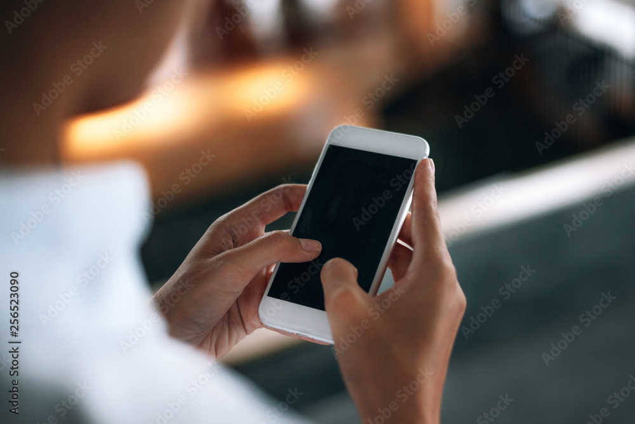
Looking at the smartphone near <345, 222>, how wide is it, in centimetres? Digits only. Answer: 5.9
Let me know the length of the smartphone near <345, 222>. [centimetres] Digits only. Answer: 13.4
